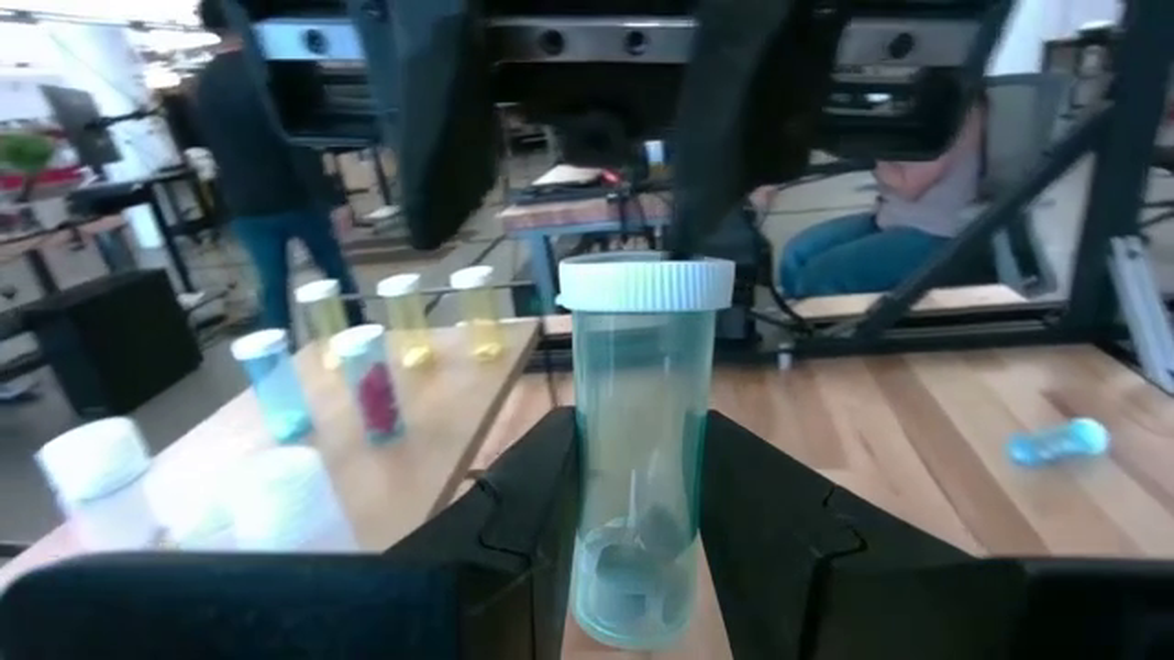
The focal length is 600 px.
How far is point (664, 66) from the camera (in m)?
0.146
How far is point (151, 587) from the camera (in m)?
0.034
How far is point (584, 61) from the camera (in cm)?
15.0
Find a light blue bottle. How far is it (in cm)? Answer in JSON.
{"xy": [1077, 439], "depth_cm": 44.8}
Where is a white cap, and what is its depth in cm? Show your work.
Position in the image: (617, 283)
Edges: (560, 282), (732, 282)
Size in the image = 732 - 560 = 172 px
Actual size: about 2.6 cm
Depth = focal length * actual size / size in the image = 600 * 2.6 / 172 = 9.1 cm
